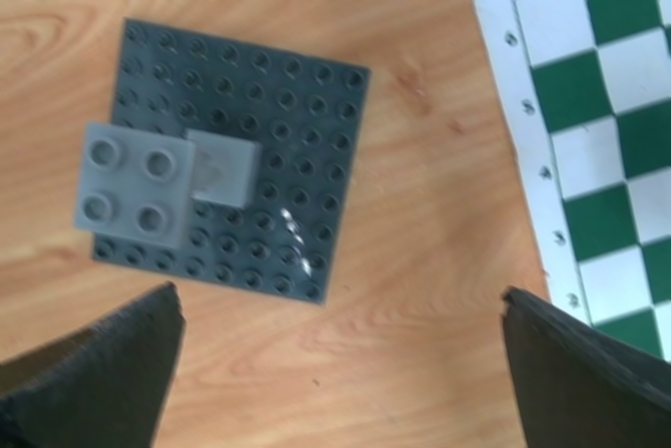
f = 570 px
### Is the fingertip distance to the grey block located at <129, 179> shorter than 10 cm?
Yep

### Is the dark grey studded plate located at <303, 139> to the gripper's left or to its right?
Left

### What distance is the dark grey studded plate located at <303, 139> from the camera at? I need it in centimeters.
Roughly 29.0 cm

